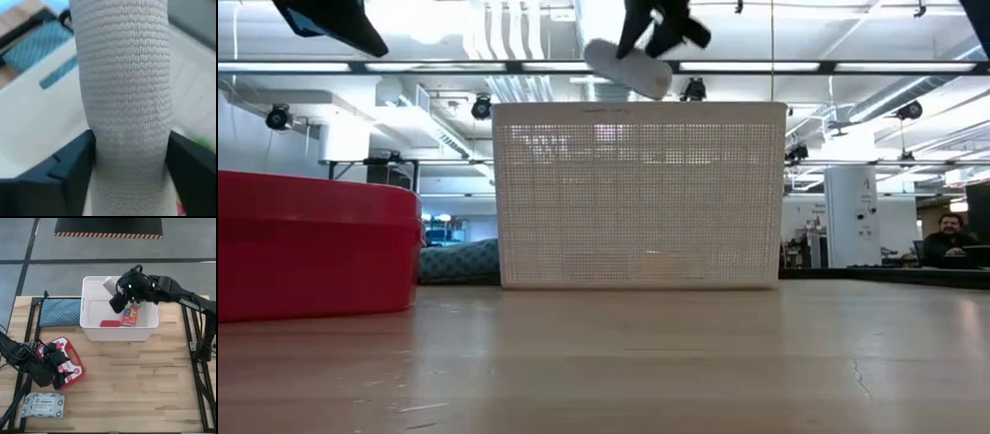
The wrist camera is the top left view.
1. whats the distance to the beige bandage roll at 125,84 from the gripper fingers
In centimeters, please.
3.8 centimeters
